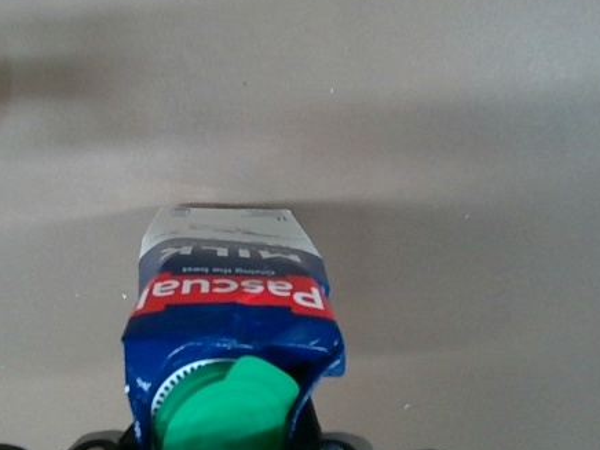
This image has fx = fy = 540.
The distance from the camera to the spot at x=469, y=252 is 32.3 cm.
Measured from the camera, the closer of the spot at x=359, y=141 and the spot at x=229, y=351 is the spot at x=229, y=351.
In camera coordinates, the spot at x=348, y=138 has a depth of 30.6 cm.
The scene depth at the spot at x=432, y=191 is 31.5 cm.
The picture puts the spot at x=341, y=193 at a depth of 31.2 cm.
